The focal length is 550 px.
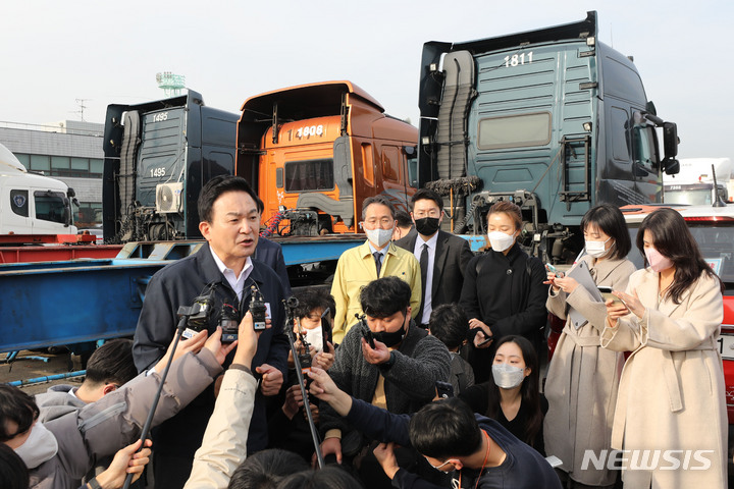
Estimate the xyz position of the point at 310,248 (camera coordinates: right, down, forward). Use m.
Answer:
(-0.68, 0.04, 6.62)

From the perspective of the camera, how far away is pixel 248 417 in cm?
179

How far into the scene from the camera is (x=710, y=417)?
2633 mm

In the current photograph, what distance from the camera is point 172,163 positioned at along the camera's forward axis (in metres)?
9.91

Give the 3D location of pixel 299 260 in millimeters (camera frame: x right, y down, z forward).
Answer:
(-796, 185, 6465)

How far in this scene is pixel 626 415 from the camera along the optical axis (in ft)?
9.41

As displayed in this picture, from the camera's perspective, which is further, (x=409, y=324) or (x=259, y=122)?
(x=259, y=122)

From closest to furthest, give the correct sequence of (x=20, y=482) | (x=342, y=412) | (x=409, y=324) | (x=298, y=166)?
(x=20, y=482) < (x=342, y=412) < (x=409, y=324) < (x=298, y=166)

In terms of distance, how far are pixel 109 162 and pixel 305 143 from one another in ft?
15.0

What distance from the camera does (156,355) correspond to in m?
2.05

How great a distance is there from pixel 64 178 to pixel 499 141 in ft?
115

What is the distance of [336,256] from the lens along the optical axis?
681 centimetres

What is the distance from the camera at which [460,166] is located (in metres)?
7.68

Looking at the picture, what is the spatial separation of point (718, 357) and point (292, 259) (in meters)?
4.51

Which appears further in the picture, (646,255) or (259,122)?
(259,122)

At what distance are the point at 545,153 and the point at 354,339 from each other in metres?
5.29

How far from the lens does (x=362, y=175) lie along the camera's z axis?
816 cm

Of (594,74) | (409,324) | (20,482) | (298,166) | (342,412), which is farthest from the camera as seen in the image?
(298,166)

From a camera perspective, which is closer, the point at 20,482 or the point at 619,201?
the point at 20,482

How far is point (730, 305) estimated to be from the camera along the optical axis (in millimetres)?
3172

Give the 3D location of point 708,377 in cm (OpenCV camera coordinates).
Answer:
(164, 64, 266)

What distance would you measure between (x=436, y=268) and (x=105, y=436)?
8.95 ft

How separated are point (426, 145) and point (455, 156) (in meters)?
0.43
